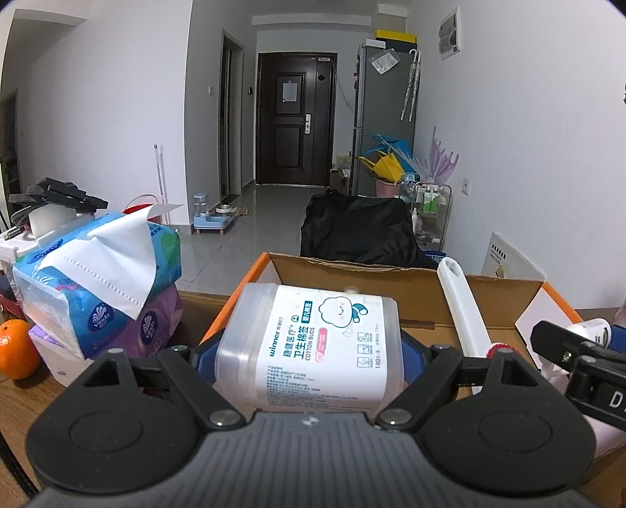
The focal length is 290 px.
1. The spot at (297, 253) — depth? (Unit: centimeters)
223.4 centimeters.
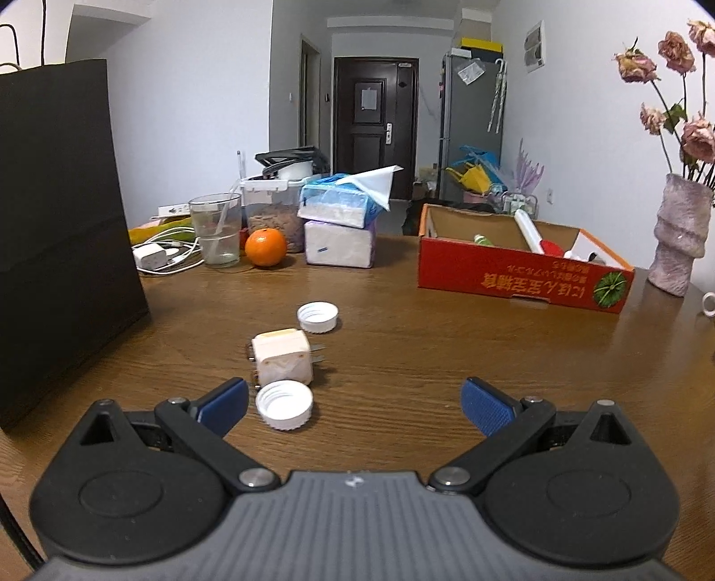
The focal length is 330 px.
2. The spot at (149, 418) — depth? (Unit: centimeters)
8.2 centimeters.
